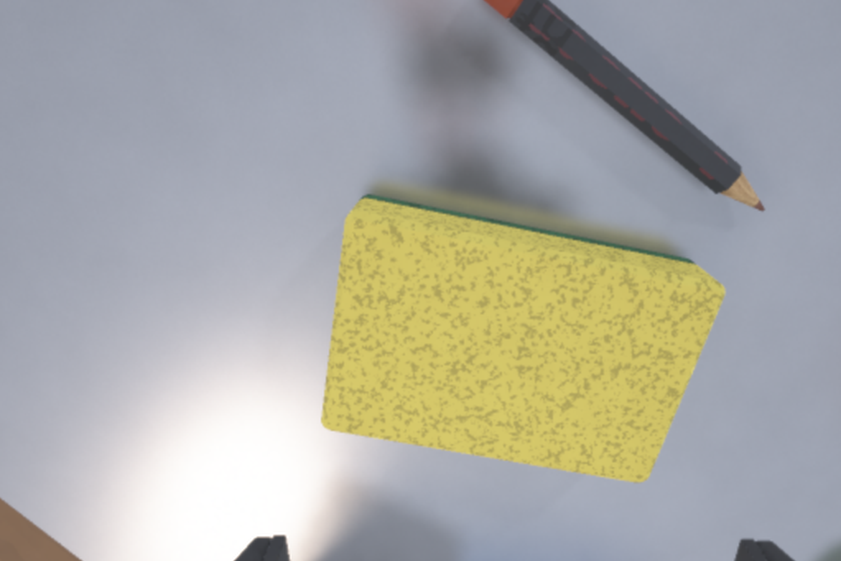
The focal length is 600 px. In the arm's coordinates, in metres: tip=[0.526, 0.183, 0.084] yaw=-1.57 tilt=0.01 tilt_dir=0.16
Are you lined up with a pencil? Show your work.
Pencil: pixel (614, 83)
Spot straight below the gripper: (487, 340)
Error right in the image ≈ 0.034 m
Error up in the image ≈ 0.071 m
Image right, in the arm's axes = (cos(yaw), sin(yaw)) = (cos(-1.57), sin(-1.57)) = (0.001, -1.000)
Image up, in the arm's axes = (-sin(yaw), cos(yaw)) = (1.000, 0.001)
Move = error right * image right + error up * image up = 0.034 * (0.001, -1.000) + 0.071 * (1.000, 0.001) = (0.071, -0.034) m
Goal = tip + move = (0.526, 0.183) + (0.071, -0.034) = (0.597, 0.149) m
Length of the move = sqrt(0.071^2 + (-0.034)^2) = 0.079 m
Lined up (within 0.02 m)? 0.079 >= 0.02, so no
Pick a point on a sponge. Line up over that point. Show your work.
Sponge: pixel (511, 339)
Spot straight below the gripper: (487, 340)
Error right in the image ≈ 0.007 m
Error up in the image ≈ 0.001 m
Image right, in the arm's axes = (cos(yaw), sin(yaw)) = (cos(-1.57), sin(-1.57)) = (0.001, -1.000)
Image up, in the arm's axes = (-sin(yaw), cos(yaw)) = (1.000, 0.001)
Move = error right * image right + error up * image up = 0.007 * (0.001, -1.000) + 0.001 * (1.000, 0.001) = (0.001, -0.007) m
Goal = tip + move = (0.526, 0.183) + (0.001, -0.007) = (0.527, 0.176) m
Length of the move = sqrt(0.001^2 + (-0.007)^2) = 0.007 m
Lined up already (within 0.02 m)? 0.007 < 0.02, so yes
